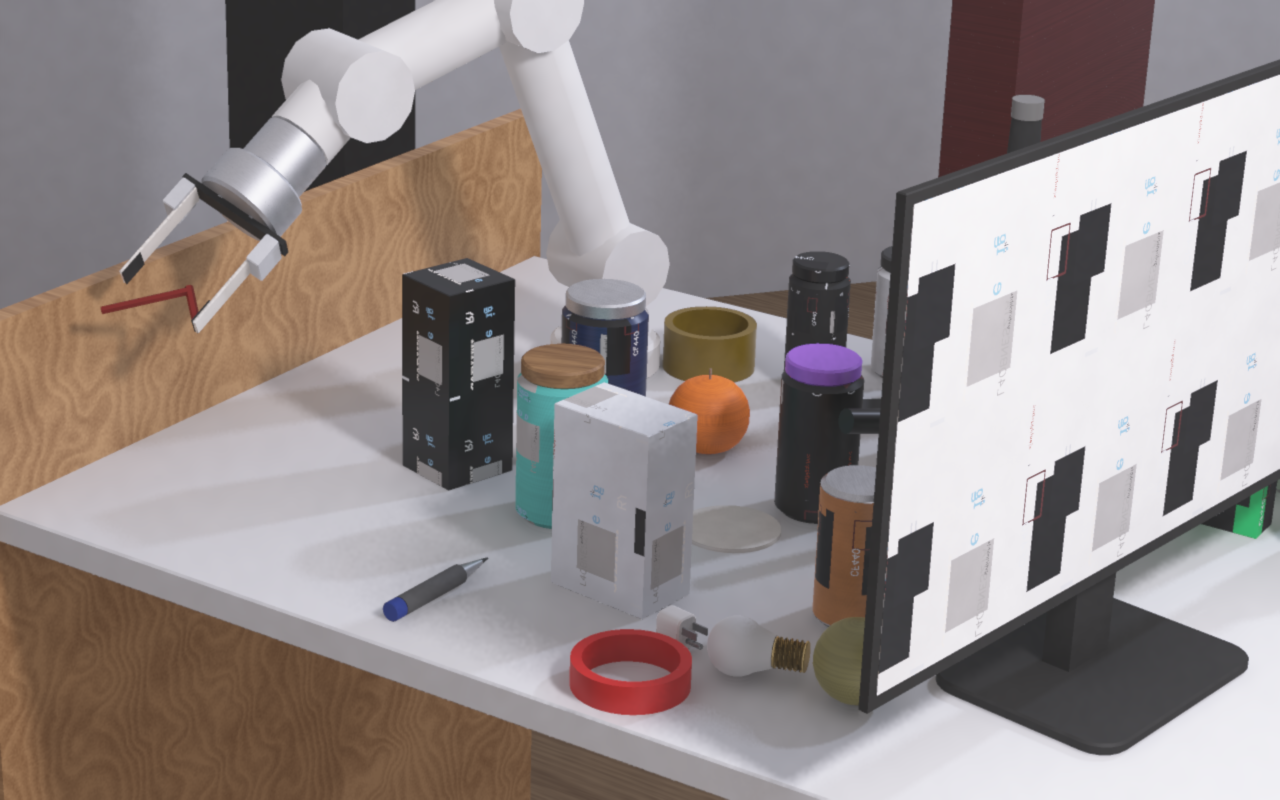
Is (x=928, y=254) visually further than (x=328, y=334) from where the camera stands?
No

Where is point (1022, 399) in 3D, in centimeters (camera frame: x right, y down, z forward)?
(26.9, 0.0, 182.8)

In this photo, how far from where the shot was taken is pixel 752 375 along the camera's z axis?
259.4cm

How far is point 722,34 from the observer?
5.189m

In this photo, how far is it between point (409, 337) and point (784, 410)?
1.116ft

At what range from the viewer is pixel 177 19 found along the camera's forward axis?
479.4 centimetres

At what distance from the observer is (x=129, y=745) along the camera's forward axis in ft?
8.166

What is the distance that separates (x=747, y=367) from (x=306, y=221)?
0.457m

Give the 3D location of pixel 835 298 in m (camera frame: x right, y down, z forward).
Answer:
(0.189, -0.098, 2.506)

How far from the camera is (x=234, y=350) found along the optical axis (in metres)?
2.485

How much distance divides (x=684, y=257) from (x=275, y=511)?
10.280ft

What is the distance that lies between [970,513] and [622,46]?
3404mm

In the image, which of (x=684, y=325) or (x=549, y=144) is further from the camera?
(x=684, y=325)

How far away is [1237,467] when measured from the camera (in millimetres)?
2117

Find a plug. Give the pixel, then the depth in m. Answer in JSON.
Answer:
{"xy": [680, 626], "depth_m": 2.038}

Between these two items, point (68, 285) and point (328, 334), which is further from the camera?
point (328, 334)

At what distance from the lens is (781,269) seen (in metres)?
5.438

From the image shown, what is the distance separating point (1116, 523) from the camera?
1.987 m
